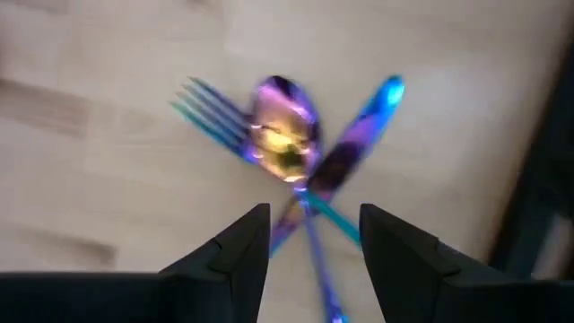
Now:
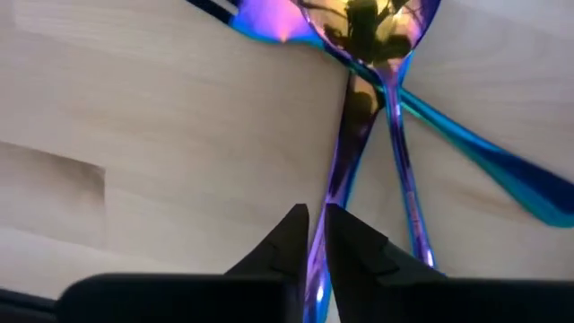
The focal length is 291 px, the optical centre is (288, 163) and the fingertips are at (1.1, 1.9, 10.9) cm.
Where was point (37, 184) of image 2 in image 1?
[66, 260]
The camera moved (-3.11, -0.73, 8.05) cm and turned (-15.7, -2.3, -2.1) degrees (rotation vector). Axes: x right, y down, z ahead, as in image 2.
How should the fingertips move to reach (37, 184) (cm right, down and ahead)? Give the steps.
Same point in image 1: (66, 260)
Lens distortion: small
With the camera's turn undone = (66, 260) rotated by (15.7, 2.3, 2.1) degrees = (92, 168)
Shift in x = 92 − 37 = 55 px
Pixels from centre = 92 − 288 = -196 px
Depth = (focal length × move right − pixels from centre × move ahead) ÷ shift = (291 × (-3.11) − (-196) × 8.05) ÷ 55 = (-905.01 − (-1577.8)) ÷ 55 = 672.79 ÷ 55 = 12.2 cm
Right of the camera ≈ -10.7 cm
Down from the camera ≈ 0.9 cm
From the fingertips = (right, down, depth) − fingertips = (-10.7, 0.9, 12.2) − (1.1, 1.9, 10.9) = (-11.8, -1.0, 1.3) cm
Between the fingers? no
